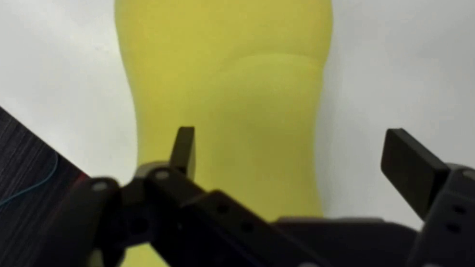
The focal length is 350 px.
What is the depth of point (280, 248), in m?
0.075
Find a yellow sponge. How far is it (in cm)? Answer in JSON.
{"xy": [225, 12], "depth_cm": 18.9}
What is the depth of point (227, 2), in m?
0.188
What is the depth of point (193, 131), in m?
0.150
